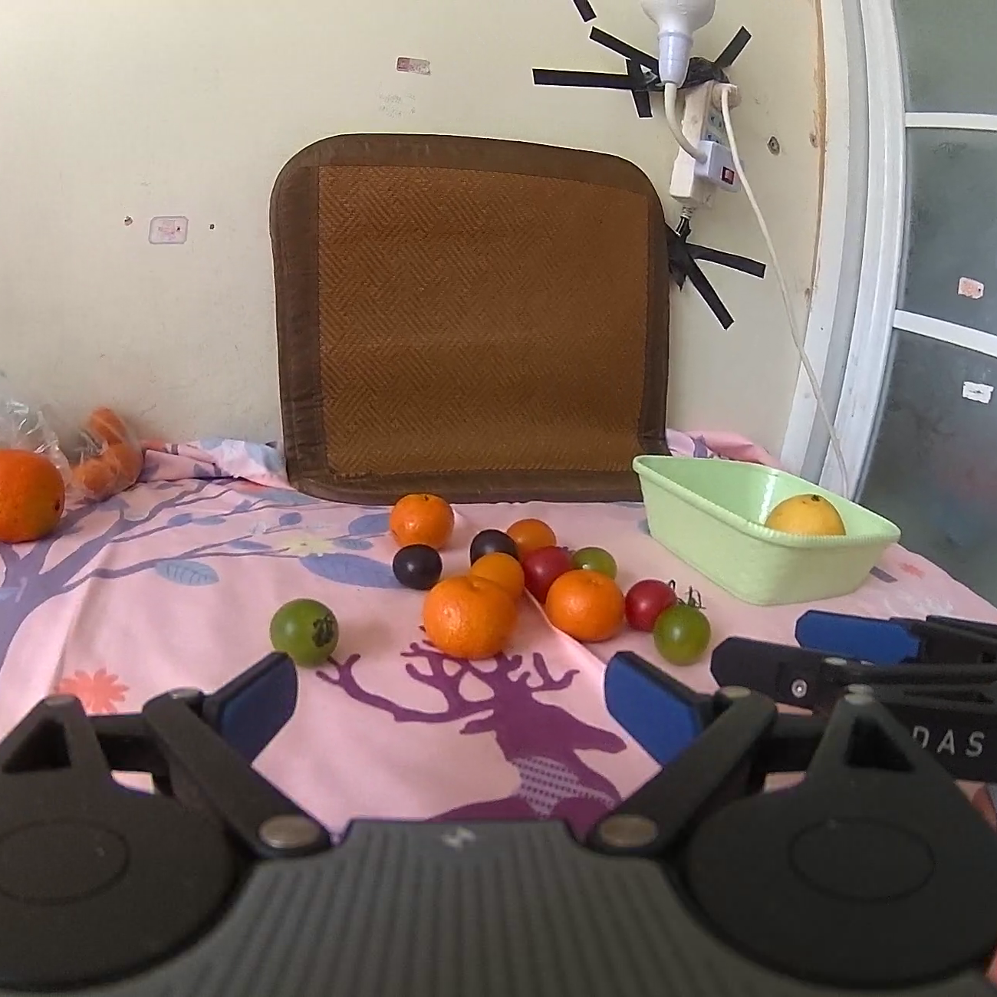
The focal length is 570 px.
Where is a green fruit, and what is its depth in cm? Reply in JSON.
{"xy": [305, 624], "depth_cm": 22.0}
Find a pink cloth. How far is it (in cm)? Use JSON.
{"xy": [160, 587], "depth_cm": 27.0}
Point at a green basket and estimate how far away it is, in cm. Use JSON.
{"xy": [705, 507], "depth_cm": 32.4}
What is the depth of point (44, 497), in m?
0.29
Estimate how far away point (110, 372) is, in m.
0.42
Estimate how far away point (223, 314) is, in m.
0.44
